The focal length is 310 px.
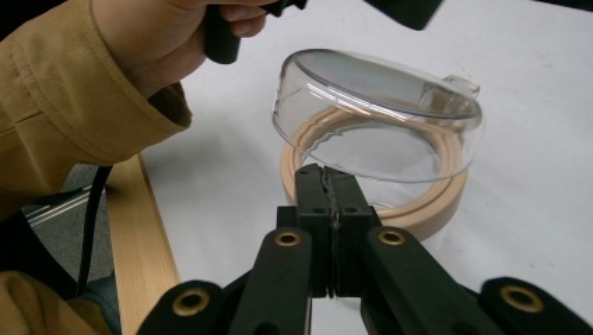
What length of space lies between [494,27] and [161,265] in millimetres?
428

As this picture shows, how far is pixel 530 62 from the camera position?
0.30 m

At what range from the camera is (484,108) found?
26.7 cm

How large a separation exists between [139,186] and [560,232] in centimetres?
32.0

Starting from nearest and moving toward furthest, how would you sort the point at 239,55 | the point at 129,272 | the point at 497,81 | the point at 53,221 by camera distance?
the point at 129,272 → the point at 497,81 → the point at 239,55 → the point at 53,221

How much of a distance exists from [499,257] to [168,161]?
0.27 m

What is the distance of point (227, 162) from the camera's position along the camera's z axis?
0.905 feet

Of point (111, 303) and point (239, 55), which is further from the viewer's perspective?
point (239, 55)

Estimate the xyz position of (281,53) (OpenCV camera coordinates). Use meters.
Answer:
(-0.018, -0.146, 0.390)

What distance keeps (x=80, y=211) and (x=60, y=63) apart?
42.84 inches

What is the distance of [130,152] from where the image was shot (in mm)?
226

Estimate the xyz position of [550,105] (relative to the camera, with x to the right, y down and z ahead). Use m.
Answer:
(0.217, -0.053, 0.257)

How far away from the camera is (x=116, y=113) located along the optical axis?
0.648 ft

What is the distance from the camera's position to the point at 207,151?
29.0cm

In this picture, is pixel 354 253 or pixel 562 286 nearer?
pixel 354 253

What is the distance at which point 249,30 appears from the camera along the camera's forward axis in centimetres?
19.0

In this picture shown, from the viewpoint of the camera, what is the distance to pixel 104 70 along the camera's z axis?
7.15 inches

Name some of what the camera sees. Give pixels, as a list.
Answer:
- tan seal ring (432, 203)
